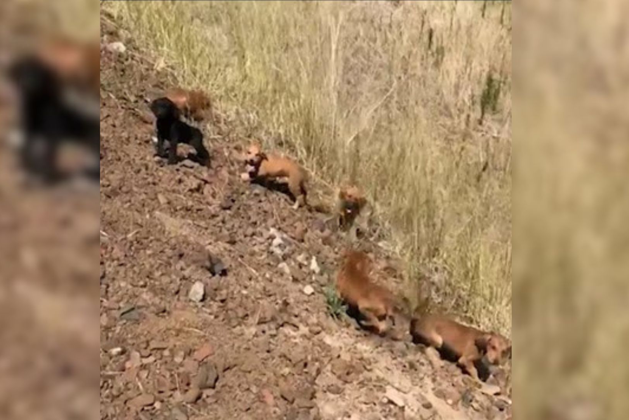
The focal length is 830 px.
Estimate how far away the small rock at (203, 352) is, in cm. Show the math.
Endpoints: (194, 359), (212, 345)
Actual size ≈ 4.4 cm
Size in the image = √((212 − 194)² + (359 − 345)²) = 23 px
Depth = focal length × actual size ÷ size in the image = 830 × 4.4 ÷ 23 = 158.8 cm
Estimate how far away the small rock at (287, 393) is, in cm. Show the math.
Endpoints: (278, 382), (294, 400)
Actual size ≈ 4.6 cm
Size in the image = √((294 − 278)² + (400 − 382)²) = 24 px
Depth = focal length × actual size ÷ size in the image = 830 × 4.6 ÷ 24 = 159.1 cm
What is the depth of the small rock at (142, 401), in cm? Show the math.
Endpoints: (127, 405), (154, 395)
Actual size ≈ 5.1 cm
Size in the image = √((154 − 127)² + (405 − 395)²) = 29 px
Depth = focal length × actual size ÷ size in the image = 830 × 5.1 ÷ 29 = 146.0 cm
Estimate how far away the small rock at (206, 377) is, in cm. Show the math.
Endpoints: (207, 362), (207, 388)
Actual size ≈ 4.9 cm
Size in the image = 388 − 362 = 26 px
Depth = focal length × actual size ÷ size in the image = 830 × 4.9 ÷ 26 = 156.4 cm
